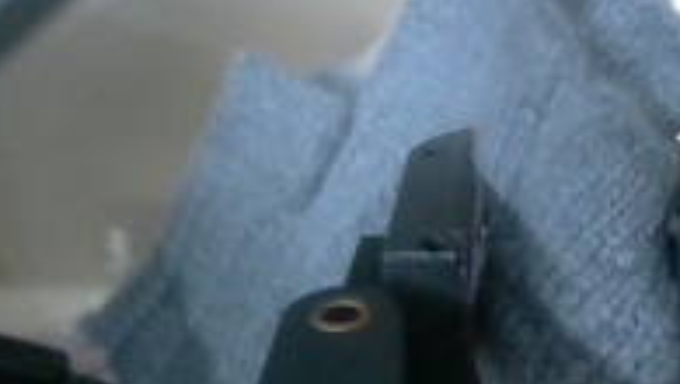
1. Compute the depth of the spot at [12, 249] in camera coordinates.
~214 millimetres
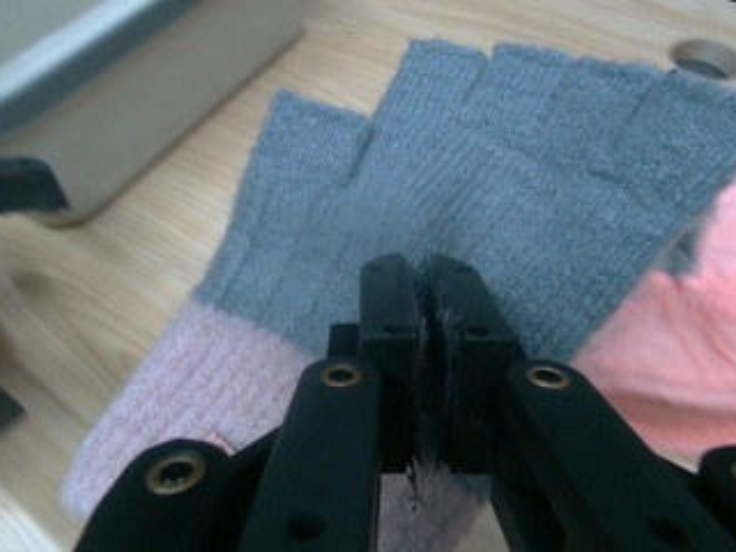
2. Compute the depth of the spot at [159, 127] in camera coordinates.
~303 millimetres
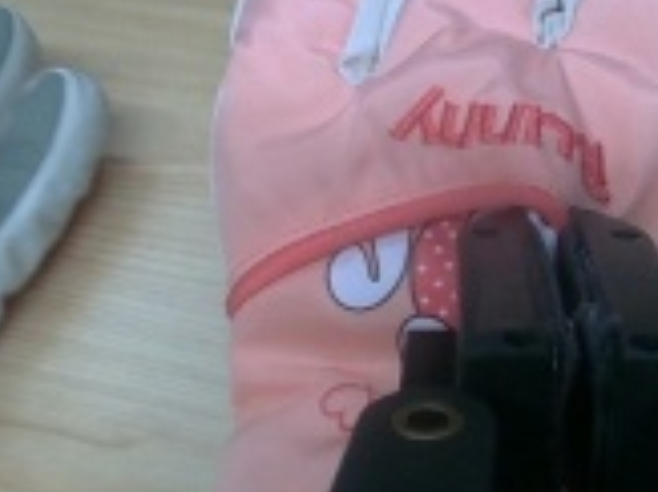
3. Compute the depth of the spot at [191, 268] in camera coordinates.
~248 millimetres
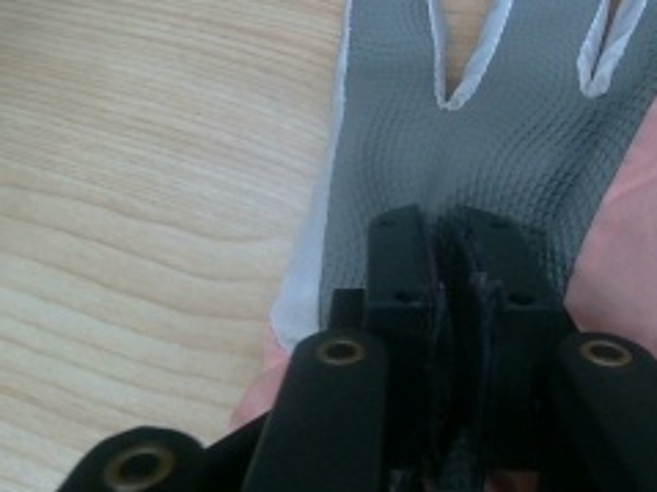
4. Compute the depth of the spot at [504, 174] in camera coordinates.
~106 millimetres
